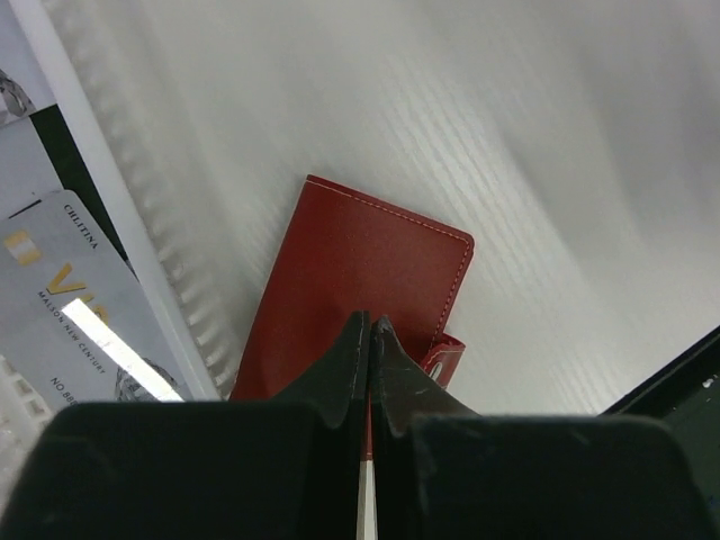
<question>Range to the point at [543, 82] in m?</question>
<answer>About 0.188 m from the camera.</answer>
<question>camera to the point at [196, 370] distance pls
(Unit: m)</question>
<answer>The point at [196, 370] sits about 0.181 m away.</answer>
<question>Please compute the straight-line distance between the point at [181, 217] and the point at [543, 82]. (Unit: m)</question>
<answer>Estimated: 0.162 m.</answer>
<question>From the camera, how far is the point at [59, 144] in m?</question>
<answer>I'd say 0.154 m.</answer>
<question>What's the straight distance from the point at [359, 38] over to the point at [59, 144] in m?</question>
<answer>About 0.118 m, straight-line.</answer>
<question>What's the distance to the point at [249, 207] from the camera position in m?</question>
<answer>0.176 m from the camera.</answer>
